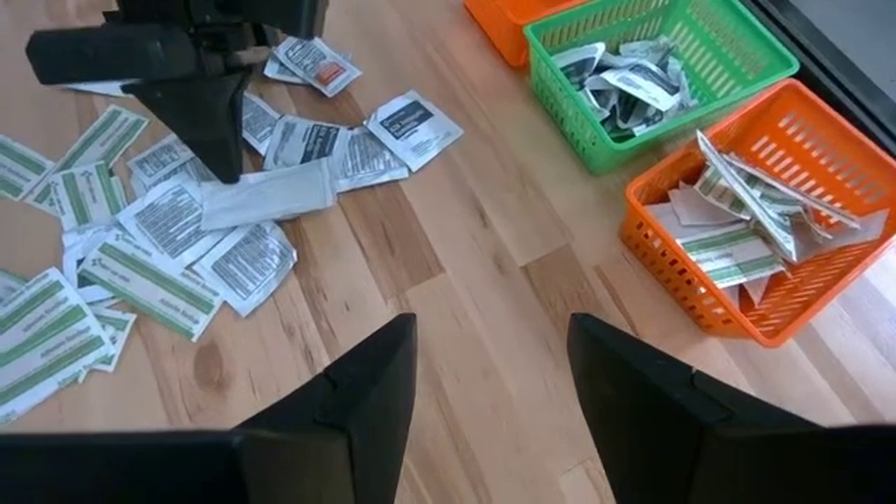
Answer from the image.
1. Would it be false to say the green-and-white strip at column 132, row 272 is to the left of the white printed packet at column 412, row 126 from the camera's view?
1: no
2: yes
1
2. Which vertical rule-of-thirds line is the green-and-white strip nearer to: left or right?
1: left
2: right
1
